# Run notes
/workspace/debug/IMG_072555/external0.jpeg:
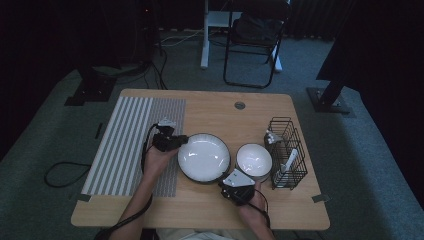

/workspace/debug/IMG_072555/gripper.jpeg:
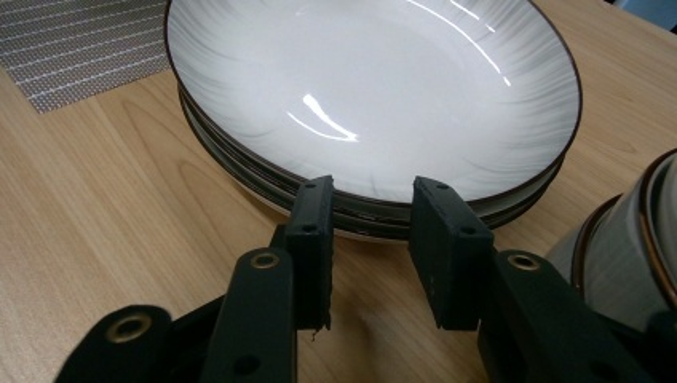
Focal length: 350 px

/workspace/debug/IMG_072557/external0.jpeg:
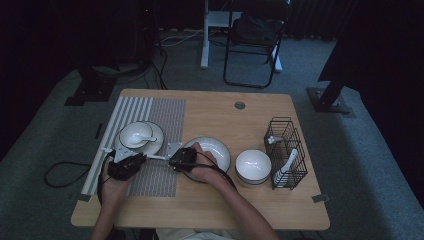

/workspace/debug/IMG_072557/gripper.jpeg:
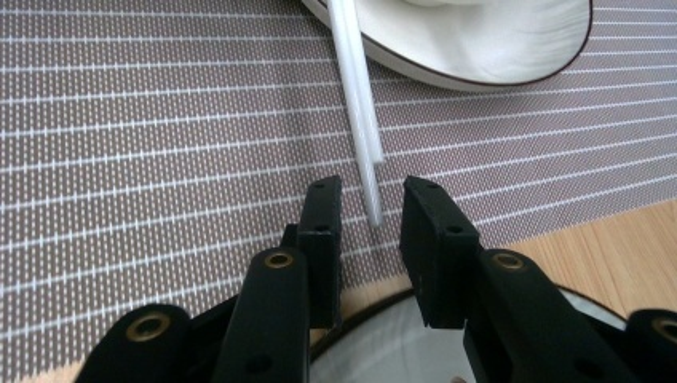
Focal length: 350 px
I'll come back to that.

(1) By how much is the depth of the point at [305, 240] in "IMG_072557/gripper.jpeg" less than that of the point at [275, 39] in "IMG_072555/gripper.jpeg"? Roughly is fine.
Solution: 0.11 metres
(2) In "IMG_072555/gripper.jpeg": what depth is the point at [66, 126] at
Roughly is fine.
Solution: 0.16 metres
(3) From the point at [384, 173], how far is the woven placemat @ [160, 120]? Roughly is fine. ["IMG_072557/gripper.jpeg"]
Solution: 0.09 metres
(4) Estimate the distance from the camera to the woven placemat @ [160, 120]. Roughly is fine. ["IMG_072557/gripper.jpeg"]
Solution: 0.13 metres
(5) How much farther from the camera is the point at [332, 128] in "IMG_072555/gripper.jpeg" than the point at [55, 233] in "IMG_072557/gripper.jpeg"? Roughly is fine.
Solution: 0.06 metres
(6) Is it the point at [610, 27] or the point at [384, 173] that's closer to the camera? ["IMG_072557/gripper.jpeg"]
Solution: The point at [384, 173]
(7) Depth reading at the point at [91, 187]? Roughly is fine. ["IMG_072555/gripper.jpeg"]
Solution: 0.14 metres
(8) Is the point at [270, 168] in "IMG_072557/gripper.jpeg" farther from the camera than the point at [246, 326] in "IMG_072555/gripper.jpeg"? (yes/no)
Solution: Yes
